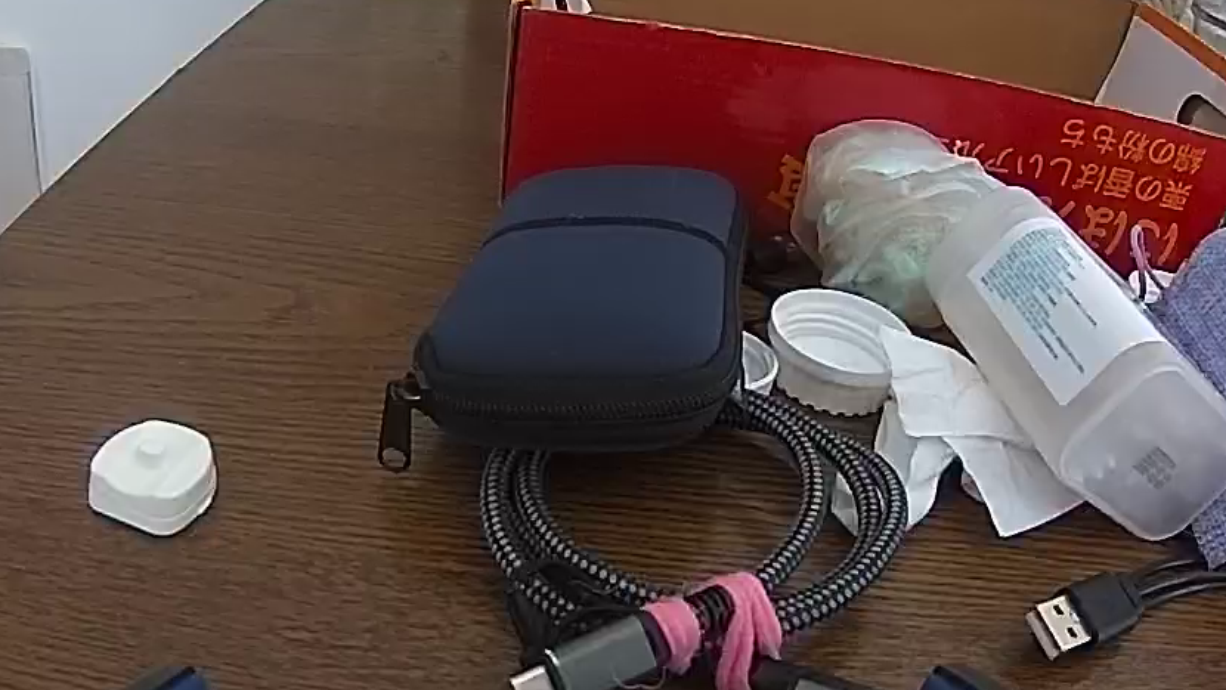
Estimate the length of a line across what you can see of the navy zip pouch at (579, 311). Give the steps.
Physical span ≈ 7.0 cm
Endpoints: (432, 321), (737, 301)
Span in the image = √((737 - 432)² + (321 - 301)²) = 306 px
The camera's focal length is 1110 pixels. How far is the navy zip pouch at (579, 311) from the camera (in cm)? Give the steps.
Depth = focal length × physical span / span in the image = 1110 × 7.0 / 306 = 25.4 cm
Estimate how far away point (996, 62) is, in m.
0.545
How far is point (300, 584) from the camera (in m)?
0.222
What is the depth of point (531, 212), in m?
0.293
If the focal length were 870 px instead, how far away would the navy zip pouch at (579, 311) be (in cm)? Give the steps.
Depth = focal length × physical span / span in the image = 870 × 7.0 / 306 = 19.9 cm
